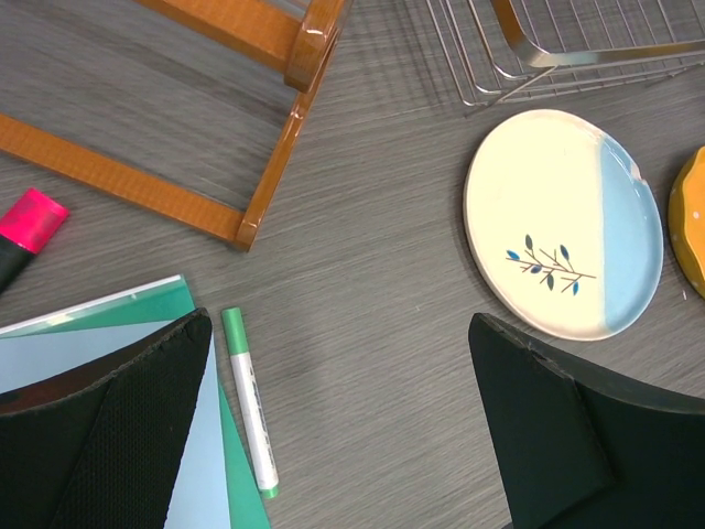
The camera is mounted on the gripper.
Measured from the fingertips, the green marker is 6.3 in away.
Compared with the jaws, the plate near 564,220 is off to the right.
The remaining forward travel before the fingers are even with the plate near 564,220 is 7.5 in.
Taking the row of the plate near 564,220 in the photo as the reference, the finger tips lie below it.
